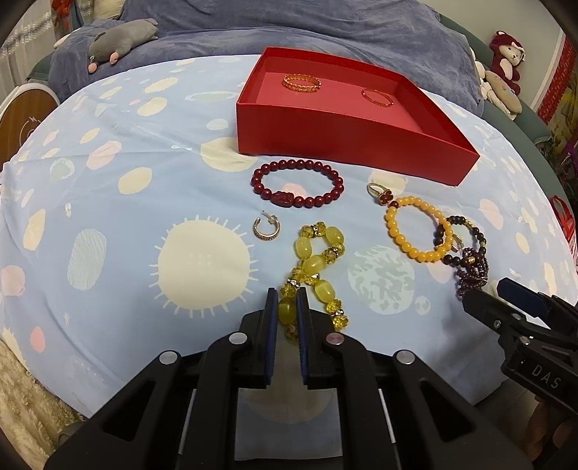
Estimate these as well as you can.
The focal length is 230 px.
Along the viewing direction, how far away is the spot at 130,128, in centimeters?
Its depth is about 20.1 cm.
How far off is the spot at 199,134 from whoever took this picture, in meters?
Around 0.198 m.
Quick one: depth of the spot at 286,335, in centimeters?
Maybe 11.6 cm.
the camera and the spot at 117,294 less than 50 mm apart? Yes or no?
No.
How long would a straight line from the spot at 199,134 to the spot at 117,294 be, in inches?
Straight line: 6.4 in.
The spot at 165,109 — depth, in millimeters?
That's 225 mm.
